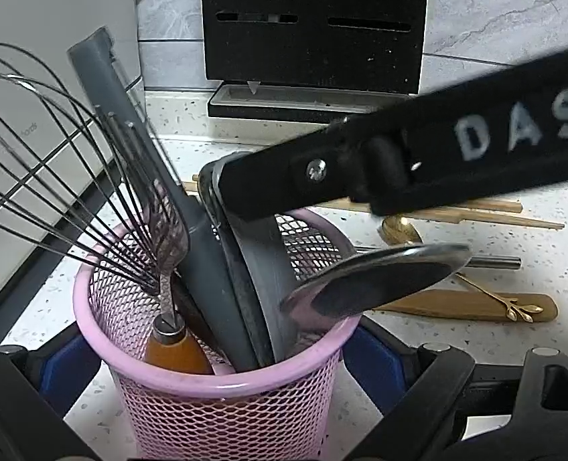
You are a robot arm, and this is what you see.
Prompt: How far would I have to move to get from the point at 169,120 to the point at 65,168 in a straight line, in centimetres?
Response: 15.2 cm

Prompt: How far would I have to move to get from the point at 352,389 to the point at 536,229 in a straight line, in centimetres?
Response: 20.5 cm

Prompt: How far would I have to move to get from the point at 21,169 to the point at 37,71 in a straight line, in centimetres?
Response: 5.8 cm

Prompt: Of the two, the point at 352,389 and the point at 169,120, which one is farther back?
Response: The farther one is the point at 169,120.

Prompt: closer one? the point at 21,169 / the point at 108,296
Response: Closer: the point at 108,296

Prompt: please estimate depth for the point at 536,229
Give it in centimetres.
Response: 34.0 cm, roughly.

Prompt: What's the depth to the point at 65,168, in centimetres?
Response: It's roughly 30.0 cm from the lens.

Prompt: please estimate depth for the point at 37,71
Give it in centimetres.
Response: Estimated at 25.0 cm.

